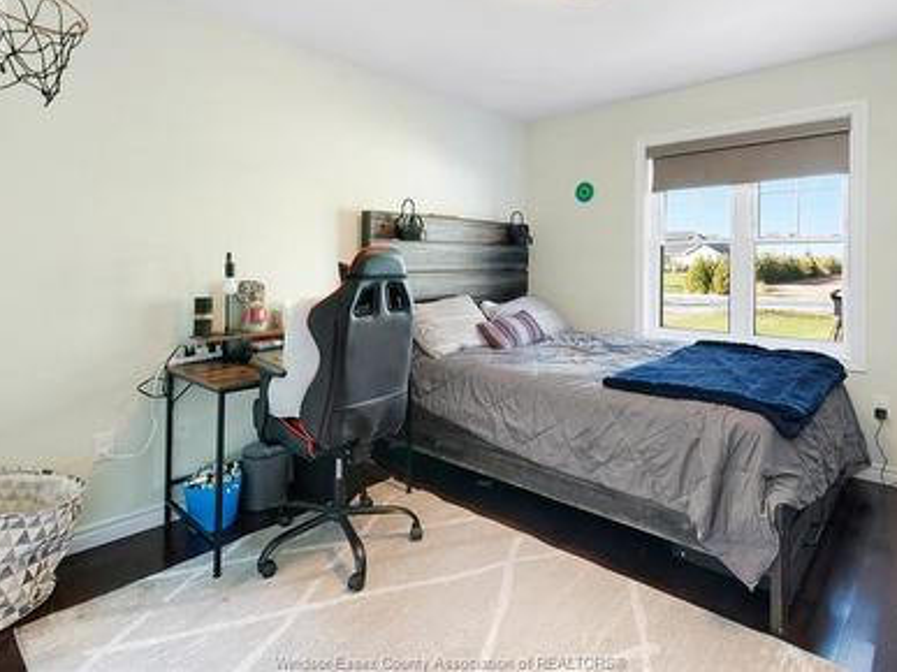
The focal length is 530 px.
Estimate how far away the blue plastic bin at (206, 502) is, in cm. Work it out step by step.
Opposite edges: (181, 501), (239, 501)
Physical size ≈ 26.7 cm
Size in pixels = 239 - 181 = 58 px
Depth = focal length · physical size / size in pixels = 530 · 26.7 / 58 = 244.0 cm
